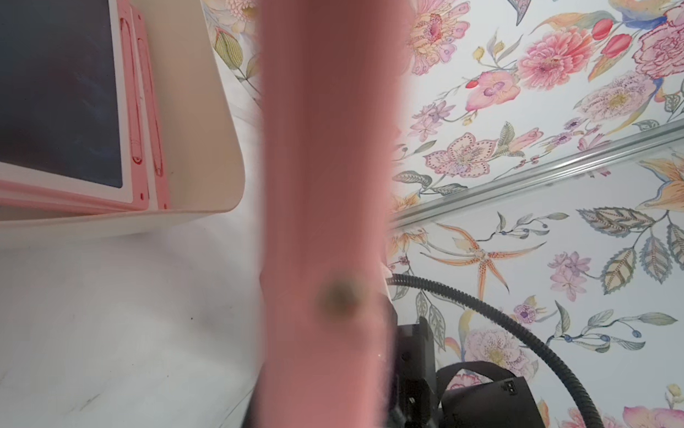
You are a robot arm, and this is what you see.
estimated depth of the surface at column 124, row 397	0.229 m
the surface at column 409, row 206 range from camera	0.994 m
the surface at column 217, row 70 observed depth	0.301 m
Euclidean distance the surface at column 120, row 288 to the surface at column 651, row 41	0.867 m
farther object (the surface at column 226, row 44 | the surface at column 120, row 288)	The surface at column 226, row 44
